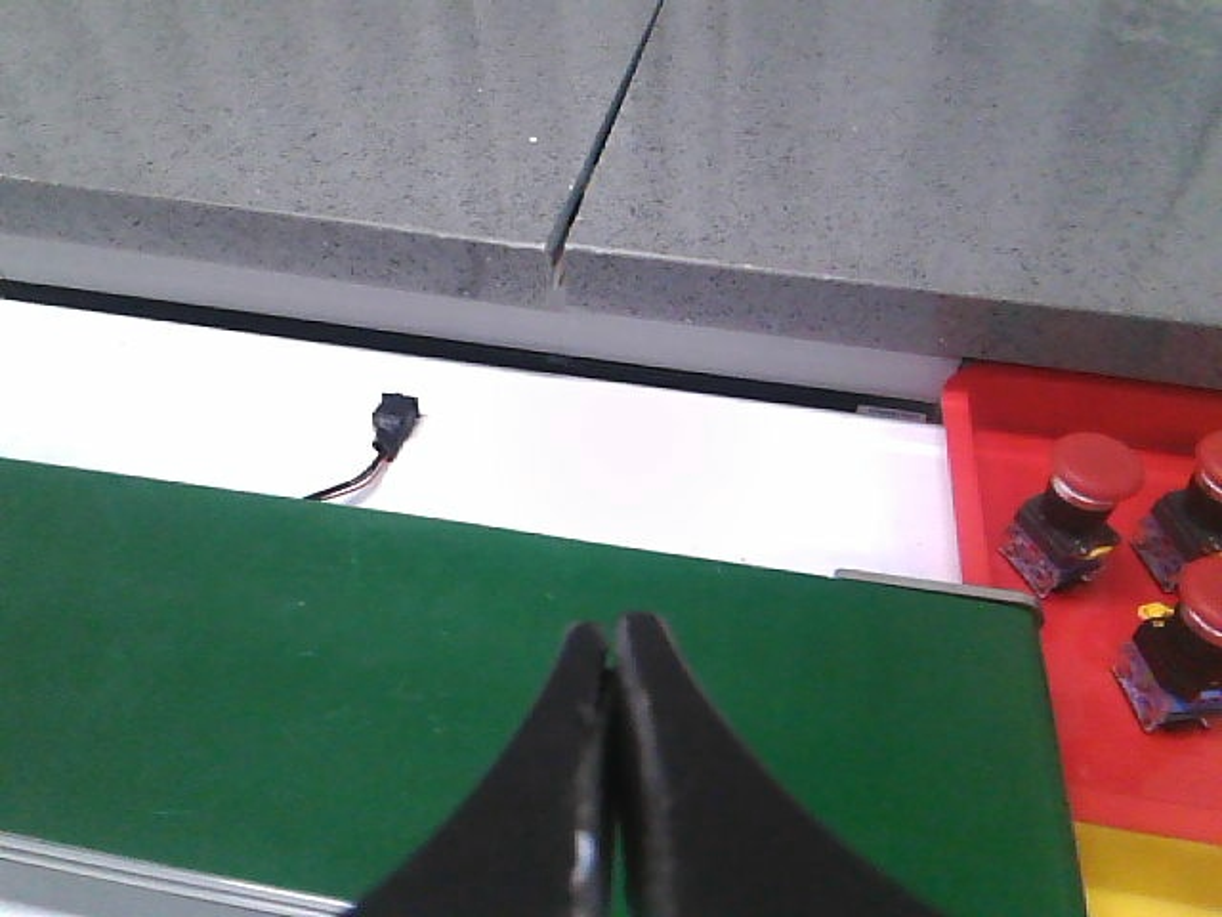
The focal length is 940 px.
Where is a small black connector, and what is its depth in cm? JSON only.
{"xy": [396, 415], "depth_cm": 51.2}
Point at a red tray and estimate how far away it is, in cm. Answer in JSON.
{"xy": [1135, 782], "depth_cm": 38.3}
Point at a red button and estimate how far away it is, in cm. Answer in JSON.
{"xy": [1096, 467], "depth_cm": 40.1}
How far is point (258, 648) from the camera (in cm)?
34.5
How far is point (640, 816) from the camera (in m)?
0.080
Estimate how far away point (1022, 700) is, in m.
0.335
